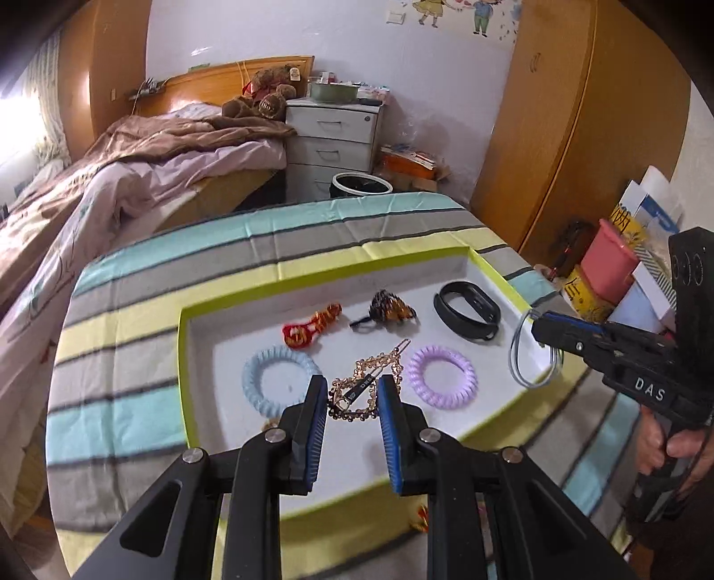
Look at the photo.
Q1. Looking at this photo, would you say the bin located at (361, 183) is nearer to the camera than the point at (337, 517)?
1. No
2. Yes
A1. 1

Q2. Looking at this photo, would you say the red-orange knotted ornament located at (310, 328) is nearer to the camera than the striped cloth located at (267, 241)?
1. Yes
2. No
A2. 1

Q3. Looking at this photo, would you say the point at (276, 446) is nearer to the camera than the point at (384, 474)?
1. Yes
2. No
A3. 1

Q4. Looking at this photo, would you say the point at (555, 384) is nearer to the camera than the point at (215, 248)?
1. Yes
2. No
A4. 1

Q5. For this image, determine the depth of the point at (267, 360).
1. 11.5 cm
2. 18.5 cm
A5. 2

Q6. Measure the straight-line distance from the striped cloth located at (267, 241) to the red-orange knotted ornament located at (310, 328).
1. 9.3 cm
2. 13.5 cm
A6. 2

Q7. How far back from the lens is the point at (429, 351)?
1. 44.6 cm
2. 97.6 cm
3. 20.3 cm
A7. 3

